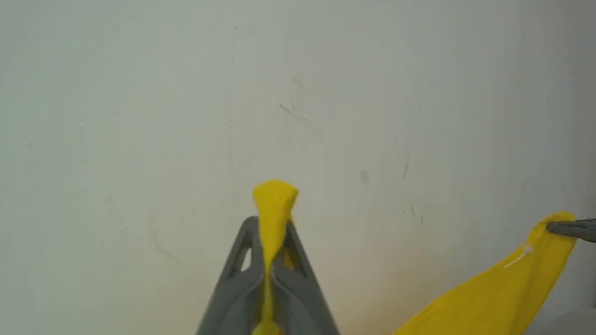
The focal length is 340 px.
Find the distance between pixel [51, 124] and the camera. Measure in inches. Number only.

7.5

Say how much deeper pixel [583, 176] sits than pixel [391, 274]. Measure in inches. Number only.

8.8

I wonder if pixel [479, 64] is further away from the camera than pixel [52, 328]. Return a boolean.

true

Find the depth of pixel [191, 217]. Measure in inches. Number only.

9.5

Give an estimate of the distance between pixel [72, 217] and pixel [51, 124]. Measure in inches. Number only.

2.3

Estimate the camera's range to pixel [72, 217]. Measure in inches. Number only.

7.9

